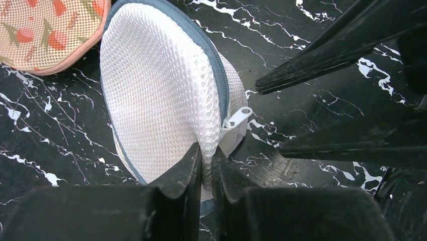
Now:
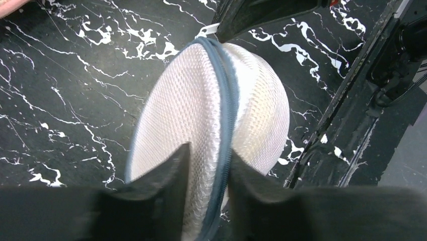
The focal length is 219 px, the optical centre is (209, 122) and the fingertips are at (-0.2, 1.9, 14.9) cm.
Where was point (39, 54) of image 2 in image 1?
[97, 95]
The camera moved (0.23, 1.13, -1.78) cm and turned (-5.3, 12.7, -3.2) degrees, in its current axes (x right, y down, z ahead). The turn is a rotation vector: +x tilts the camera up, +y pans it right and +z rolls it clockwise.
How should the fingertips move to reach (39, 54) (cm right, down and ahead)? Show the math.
In image 1: (97, 95)
Lens distortion: small, but the parallax is too slight for a reliable depth
Depth by eye: about 26.6 cm
Right of the camera: about -21.1 cm
Down from the camera: about -8.4 cm
Offset = (right, down, depth) - fingertips = (-21.1, -8.4, 26.6) - (-0.2, 1.9, 14.9) = (-20.9, -10.3, 11.7) cm
Between the fingers? no
